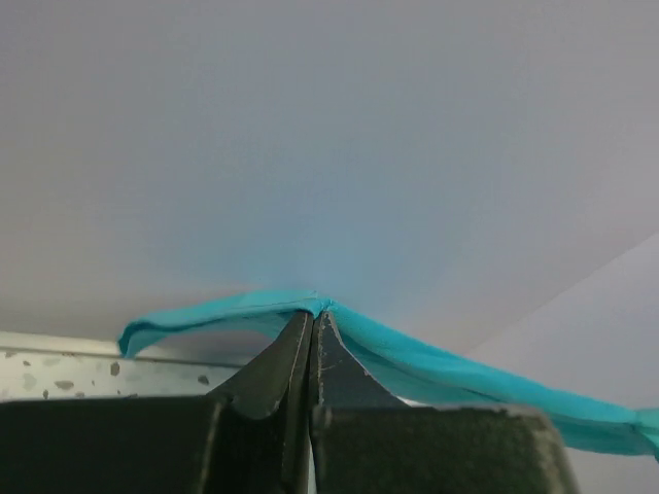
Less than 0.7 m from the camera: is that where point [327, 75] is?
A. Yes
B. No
A
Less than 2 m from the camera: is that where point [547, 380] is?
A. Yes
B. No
A
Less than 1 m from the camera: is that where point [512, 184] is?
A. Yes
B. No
A
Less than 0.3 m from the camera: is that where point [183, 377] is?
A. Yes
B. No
B
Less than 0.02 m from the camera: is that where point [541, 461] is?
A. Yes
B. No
B
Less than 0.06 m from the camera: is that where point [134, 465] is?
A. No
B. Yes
B
